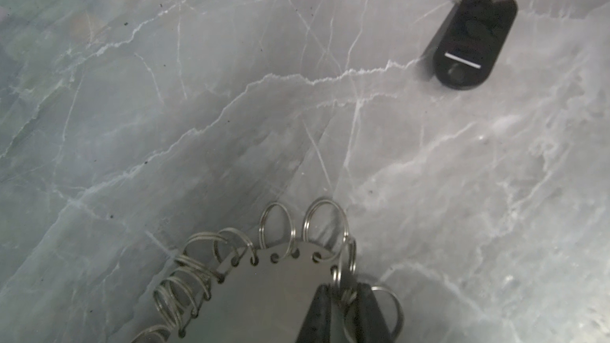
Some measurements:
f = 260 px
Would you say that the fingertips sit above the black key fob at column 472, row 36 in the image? No.
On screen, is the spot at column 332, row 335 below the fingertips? Yes.
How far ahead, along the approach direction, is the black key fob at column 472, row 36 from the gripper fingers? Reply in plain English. That'd be 2.0 inches.
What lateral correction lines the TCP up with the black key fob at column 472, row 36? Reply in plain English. About 2.1 inches to the right.
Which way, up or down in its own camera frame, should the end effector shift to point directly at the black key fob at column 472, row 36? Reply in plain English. I'd say up.
